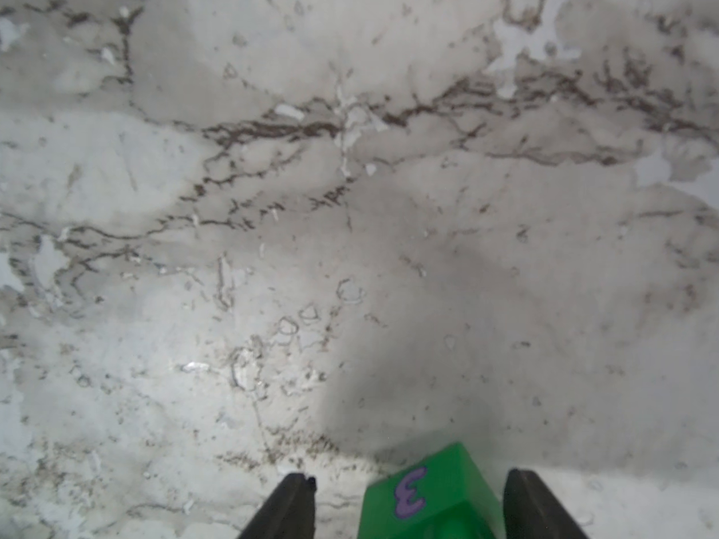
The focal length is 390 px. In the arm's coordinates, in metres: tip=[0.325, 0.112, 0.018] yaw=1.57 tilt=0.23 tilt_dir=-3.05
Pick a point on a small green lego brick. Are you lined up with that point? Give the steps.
Small green lego brick: at (433, 526)
Going straight down, the gripper lands at: (402, 498)
Error right in the picture: about 0.007 m
Error up in the picture: about 0.003 m
Picture right, in the arm's axes = (cos(yaw), sin(yaw)) = (cos(1.57), sin(1.57)) = (0.001, 1.000)
Picture up, in the arm's axes = (-sin(yaw), cos(yaw)) = (-1.000, 0.001)
Move = error right * picture right + error up * picture up = 0.007 * (0.001, 1.000) + 0.003 * (-1.000, 0.001) = (-0.003, 0.007) m
New position = tip + move = (0.325, 0.112) + (-0.003, 0.007) = (0.322, 0.119) m
Distance to move = sqrt((-0.003)^2 + 0.007^2) = 0.008 m
Lined up (within 0.02 m)? 0.008 < 0.02, so yes
